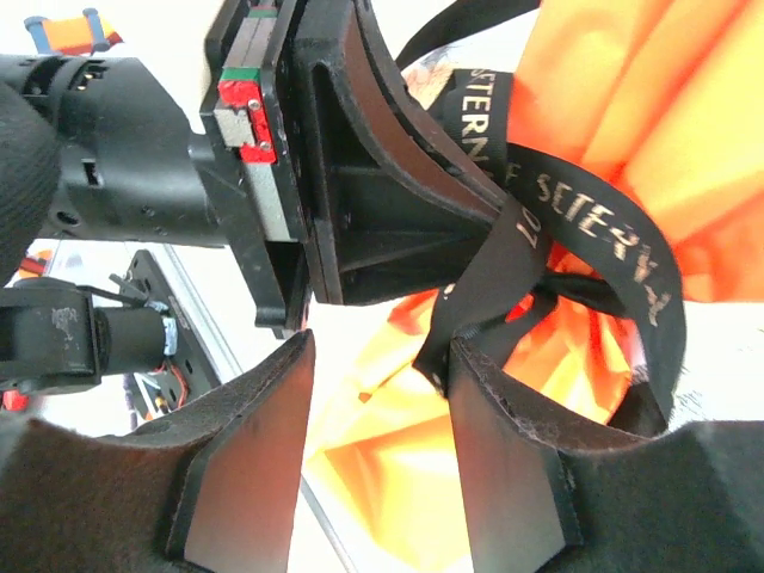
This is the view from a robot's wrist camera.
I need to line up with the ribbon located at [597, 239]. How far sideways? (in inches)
My estimate is 2.8 inches to the right.
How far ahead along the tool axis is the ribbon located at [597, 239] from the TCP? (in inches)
1.1 inches forward.
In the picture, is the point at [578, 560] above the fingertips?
No.
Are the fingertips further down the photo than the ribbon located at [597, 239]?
Yes.
